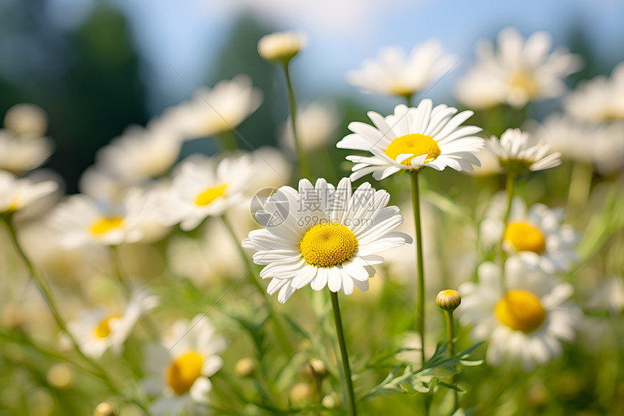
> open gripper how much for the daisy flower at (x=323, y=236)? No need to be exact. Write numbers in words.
four centimetres
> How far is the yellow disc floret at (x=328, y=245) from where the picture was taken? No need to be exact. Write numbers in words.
fourteen centimetres
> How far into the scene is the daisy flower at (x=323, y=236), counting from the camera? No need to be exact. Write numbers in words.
fifteen centimetres
